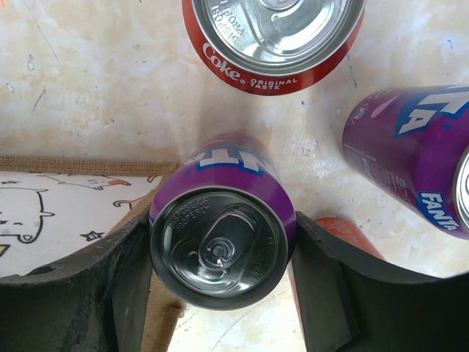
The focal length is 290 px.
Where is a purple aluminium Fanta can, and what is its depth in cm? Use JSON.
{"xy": [223, 218], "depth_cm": 10.9}
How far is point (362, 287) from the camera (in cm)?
6.5
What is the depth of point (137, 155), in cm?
22.0
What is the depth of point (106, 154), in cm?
22.0
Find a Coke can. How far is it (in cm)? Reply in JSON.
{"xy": [267, 47], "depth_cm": 9.2}
